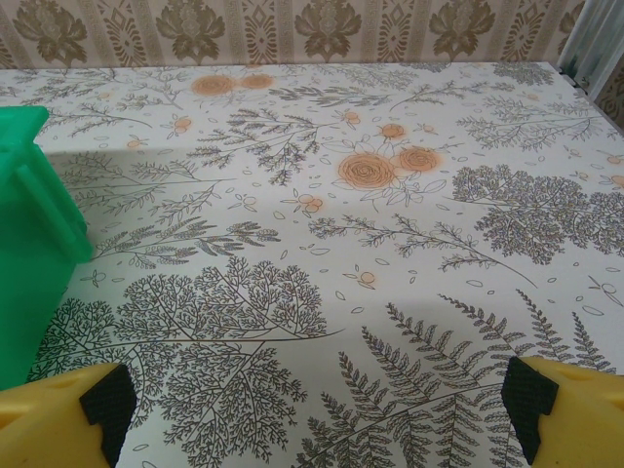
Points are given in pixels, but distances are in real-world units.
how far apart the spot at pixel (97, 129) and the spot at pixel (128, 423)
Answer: Around 283 millimeters, point to point.
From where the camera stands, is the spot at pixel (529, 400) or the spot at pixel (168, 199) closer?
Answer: The closer one is the spot at pixel (529, 400).
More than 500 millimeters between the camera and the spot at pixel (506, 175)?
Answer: No.
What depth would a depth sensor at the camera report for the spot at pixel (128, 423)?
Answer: Estimated at 91 millimeters.
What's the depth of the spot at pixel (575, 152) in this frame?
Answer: About 289 millimeters from the camera.
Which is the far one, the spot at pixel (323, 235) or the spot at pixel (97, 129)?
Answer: It's the spot at pixel (97, 129).
